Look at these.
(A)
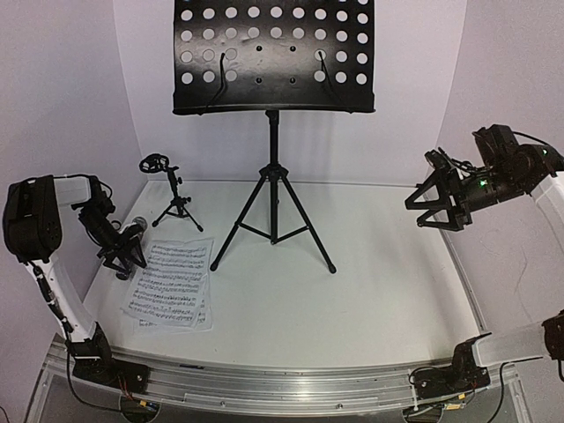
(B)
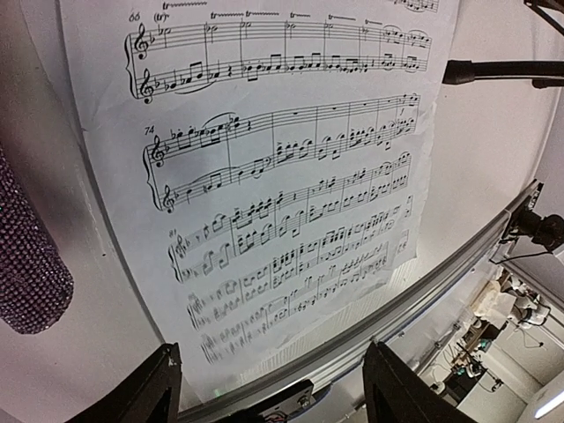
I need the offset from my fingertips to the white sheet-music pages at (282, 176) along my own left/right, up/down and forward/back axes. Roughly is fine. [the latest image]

0 cm to the right, 4 cm up and 9 cm forward

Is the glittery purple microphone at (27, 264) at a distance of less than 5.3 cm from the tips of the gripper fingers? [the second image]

no

